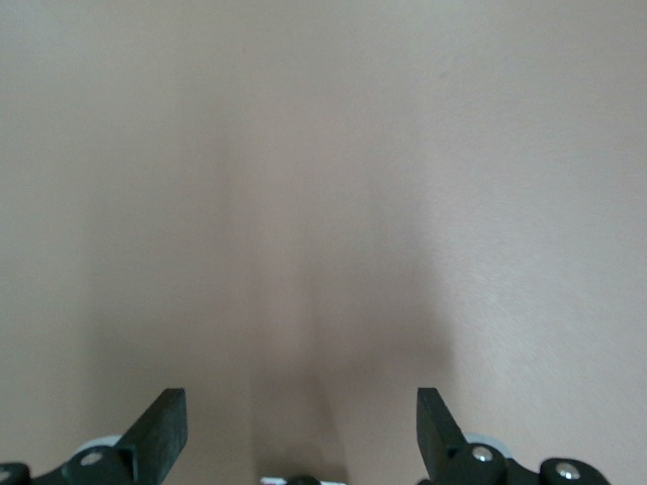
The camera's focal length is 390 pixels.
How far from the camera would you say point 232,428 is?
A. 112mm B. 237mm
B.
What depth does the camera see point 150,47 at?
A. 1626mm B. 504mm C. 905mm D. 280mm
D.
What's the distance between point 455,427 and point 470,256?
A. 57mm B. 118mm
B.
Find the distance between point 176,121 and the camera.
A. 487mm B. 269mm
B.
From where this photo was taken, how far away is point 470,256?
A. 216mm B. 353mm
A.
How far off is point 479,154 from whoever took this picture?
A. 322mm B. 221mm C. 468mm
B.
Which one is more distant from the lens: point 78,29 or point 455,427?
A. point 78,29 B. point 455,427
A.
